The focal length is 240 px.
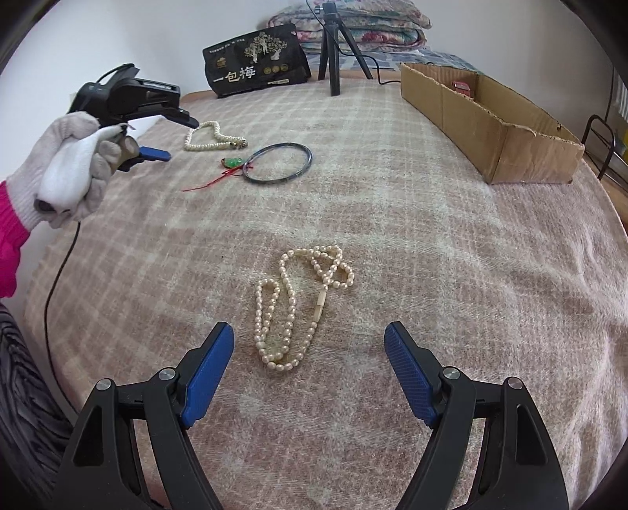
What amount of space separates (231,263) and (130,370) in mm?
116

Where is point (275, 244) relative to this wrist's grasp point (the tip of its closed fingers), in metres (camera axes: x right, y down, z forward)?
(-0.024, -0.048, 0.037)

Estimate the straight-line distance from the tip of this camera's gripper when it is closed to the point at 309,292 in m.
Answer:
0.023

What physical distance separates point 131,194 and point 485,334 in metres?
0.408

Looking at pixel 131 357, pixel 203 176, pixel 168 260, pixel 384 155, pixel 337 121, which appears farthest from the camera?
pixel 337 121

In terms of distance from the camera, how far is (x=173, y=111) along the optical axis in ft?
0.706

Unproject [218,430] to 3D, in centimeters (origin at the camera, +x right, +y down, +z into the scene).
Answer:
(-5.1, 9.4, 10.3)

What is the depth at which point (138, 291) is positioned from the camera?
0.167 meters

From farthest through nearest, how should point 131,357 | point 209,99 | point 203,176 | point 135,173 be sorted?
point 209,99
point 135,173
point 203,176
point 131,357

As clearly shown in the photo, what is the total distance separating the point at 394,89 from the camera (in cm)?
33.2

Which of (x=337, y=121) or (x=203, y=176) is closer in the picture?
(x=203, y=176)

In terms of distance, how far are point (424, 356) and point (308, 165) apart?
0.187m

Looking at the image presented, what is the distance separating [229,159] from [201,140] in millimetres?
121

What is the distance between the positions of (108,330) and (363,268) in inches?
8.50

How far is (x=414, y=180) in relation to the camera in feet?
0.598

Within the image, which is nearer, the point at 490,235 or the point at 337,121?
the point at 490,235

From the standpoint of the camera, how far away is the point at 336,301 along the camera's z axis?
13.7cm

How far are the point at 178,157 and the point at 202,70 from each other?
588 mm

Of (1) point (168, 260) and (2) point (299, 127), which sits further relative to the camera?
(2) point (299, 127)

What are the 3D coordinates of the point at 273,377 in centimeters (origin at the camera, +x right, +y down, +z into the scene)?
(-1.9, 6.3, 11.8)

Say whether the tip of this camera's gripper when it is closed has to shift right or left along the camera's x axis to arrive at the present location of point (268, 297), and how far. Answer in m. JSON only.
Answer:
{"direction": "left", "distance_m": 0.026}

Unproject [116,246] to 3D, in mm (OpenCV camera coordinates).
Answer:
(-217, -16, 208)

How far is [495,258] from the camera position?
130mm

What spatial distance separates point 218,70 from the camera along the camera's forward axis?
40.3 centimetres

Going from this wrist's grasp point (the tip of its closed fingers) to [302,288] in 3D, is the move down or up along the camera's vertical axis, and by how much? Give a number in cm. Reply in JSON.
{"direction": "up", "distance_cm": 2.0}

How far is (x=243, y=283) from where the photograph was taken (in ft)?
0.504

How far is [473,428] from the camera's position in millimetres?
81
